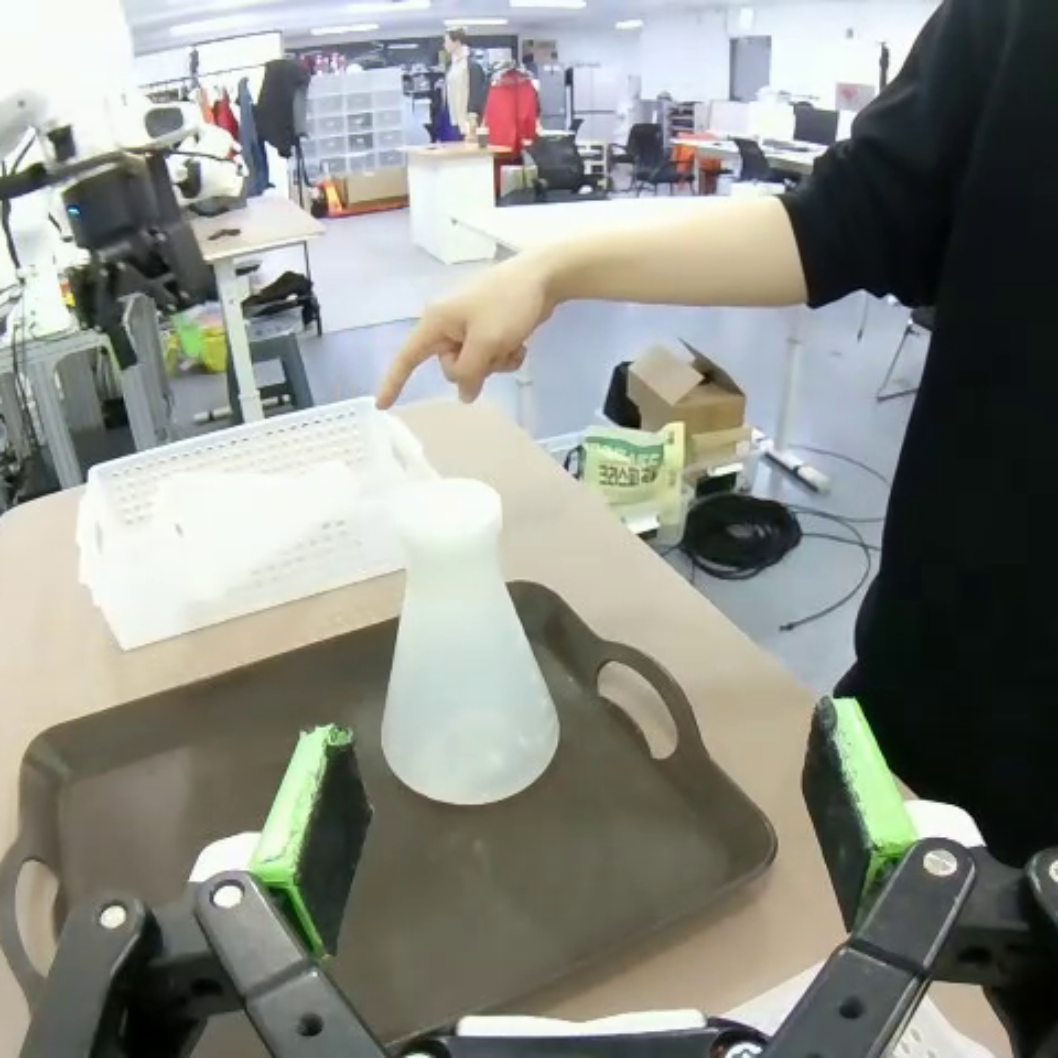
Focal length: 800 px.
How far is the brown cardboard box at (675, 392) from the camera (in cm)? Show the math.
True size ≈ 26.5 cm
Endpoints: (638, 403), (729, 378)
Size in pixels = sqrt((729 - 638)^2 + (403 - 378)^2) = 94 px
Depth = focal length * true size / size in pixels = 800 * 26.5 / 94 = 225.5 cm
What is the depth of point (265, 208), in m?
2.58
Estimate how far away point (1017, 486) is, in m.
0.38
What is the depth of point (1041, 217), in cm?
33.1
